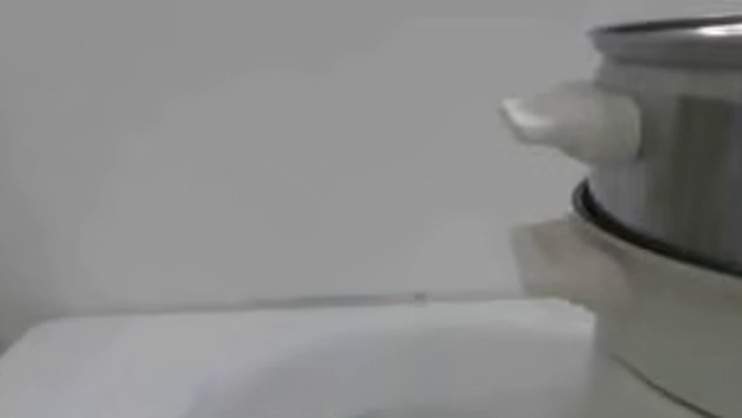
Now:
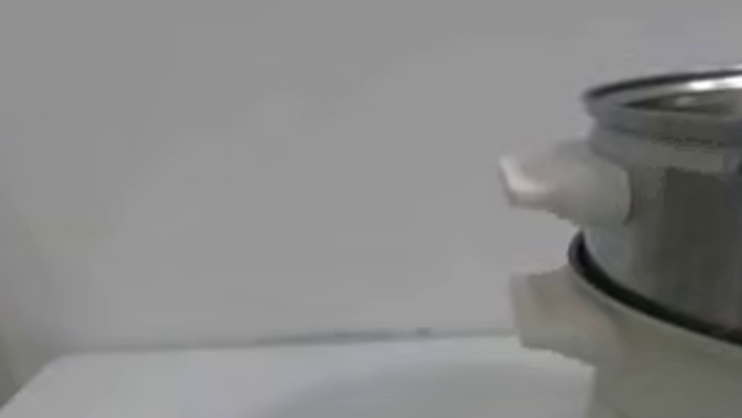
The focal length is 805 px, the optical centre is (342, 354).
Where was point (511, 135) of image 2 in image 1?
[510, 91]
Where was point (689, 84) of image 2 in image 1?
[701, 30]
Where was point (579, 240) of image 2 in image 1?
[584, 188]
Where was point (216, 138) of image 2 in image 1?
[206, 93]
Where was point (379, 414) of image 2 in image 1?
[373, 375]
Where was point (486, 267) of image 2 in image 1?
[483, 229]
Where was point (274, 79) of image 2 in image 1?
[266, 31]
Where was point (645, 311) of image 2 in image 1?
[654, 251]
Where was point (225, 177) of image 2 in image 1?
[216, 134]
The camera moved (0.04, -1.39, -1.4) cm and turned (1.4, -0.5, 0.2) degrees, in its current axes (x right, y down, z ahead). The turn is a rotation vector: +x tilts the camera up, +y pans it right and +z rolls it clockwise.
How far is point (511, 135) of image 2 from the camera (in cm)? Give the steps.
Match in image 1: (510, 91)
Lens distortion: small
Without the rotation = (510, 91) rotated by (-1.4, 0.5, -0.2) degrees = (515, 112)
Disparity in y = 112 − 135 = -23 px
Pixels from centre = 112 − 354 = -242 px
Depth = (focal length × move down − pixels from centre × move ahead) / disparity = (805 × (-1.39) − (-242) × (-1.4)) / (-23) = (-1118.95 − 338.8) / (-23) = -1457.75 / (-23) = 63.4 cm
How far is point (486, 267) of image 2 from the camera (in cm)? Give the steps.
Match in image 1: (483, 229)
Lens distortion: small
Without the rotation = (483, 229) rotated by (-1.4, 0.5, -0.2) degrees = (489, 248)
Disparity in y = 248 − 267 = -19 px
Pixels from centre = 248 − 354 = -106 px
Depth = (focal length × move down − pixels from centre × move ahead) / disparity = (805 × (-1.39) − (-106) × (-1.4)) / (-19) = (-1118.95 − 148.4) / (-19) = -1267.35 / (-19) = 66.7 cm
